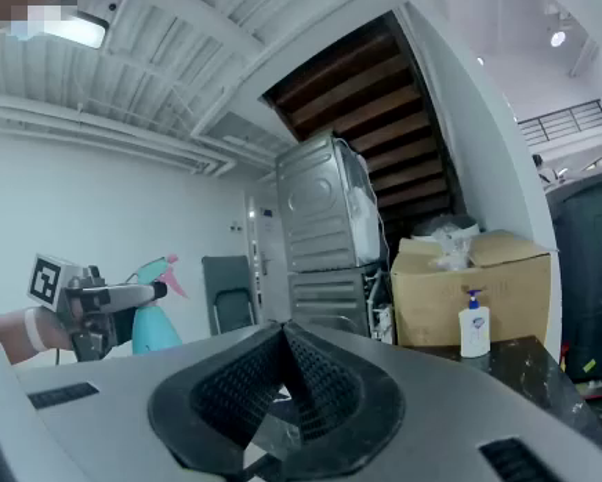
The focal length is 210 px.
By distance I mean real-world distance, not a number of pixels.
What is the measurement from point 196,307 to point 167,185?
58.60 inches

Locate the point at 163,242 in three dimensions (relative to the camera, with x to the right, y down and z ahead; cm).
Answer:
(-153.4, 4.4, 208.4)

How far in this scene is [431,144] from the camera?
1.747 meters

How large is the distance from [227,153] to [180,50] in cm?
133.6

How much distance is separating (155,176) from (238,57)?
1639 millimetres

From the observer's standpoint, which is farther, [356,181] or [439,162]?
[439,162]

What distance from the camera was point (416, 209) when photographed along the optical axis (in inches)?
96.47

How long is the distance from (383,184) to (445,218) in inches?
41.38

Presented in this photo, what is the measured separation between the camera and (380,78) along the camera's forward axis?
4.440ft

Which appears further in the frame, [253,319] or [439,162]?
[253,319]

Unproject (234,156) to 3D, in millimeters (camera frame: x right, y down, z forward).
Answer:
(-860, -1072, 2456)

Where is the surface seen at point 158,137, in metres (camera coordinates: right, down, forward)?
(-1.479, -1.041, 1.724)

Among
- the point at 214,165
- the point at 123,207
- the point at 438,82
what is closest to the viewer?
the point at 438,82

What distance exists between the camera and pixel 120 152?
5.796 ft

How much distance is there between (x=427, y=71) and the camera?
124.6 cm

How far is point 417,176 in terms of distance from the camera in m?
2.053

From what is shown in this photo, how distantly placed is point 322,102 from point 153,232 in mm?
2218

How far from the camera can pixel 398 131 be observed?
1.719 meters

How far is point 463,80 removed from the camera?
29.56 inches

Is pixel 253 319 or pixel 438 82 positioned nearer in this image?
pixel 438 82

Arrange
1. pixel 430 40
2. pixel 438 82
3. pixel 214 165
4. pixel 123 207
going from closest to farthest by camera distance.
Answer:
pixel 430 40, pixel 438 82, pixel 123 207, pixel 214 165

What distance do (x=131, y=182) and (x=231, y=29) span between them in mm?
1860

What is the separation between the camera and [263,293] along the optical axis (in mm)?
3008
